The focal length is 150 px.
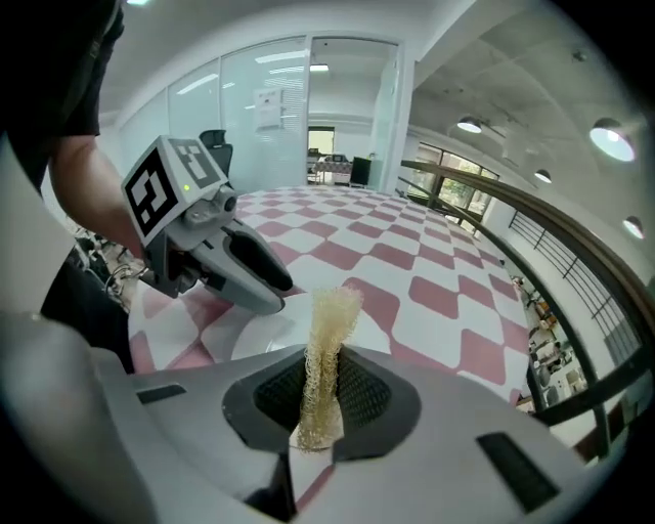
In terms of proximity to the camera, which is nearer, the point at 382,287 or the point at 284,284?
the point at 284,284

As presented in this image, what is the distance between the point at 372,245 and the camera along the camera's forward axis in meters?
0.319

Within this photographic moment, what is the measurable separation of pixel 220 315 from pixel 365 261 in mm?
241

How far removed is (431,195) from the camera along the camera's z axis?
1.050 meters

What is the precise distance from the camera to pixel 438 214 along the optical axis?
58.0cm

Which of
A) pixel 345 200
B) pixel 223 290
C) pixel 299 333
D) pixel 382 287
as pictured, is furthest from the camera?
pixel 345 200

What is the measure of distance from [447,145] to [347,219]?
6094 mm

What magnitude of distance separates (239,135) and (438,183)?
2288 millimetres

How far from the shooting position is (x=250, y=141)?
1.519 m

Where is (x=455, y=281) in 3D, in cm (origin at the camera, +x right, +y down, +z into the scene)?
(24.3, 3.0, 24.1)

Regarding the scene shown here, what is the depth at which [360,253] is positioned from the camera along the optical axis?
29.3cm

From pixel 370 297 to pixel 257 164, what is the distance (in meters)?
2.253

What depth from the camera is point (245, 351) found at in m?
0.139

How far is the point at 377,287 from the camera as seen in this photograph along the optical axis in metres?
0.224

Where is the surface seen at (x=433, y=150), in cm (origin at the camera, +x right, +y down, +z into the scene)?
(352.9, -382.0, 380.7)

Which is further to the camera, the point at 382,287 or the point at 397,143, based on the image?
the point at 397,143

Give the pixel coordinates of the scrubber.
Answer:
(333, 318)

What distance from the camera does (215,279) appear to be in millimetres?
118
